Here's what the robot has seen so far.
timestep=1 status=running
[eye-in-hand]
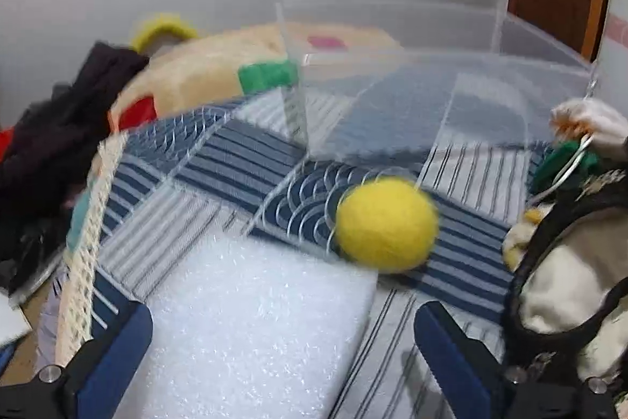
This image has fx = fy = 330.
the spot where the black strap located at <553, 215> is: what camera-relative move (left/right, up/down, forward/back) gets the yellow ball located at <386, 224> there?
right by 0.088 metres; up by 0.004 metres; back by 0.015 metres

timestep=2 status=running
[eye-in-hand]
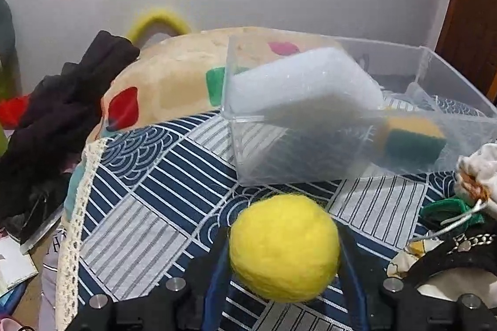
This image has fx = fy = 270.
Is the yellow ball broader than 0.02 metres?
yep

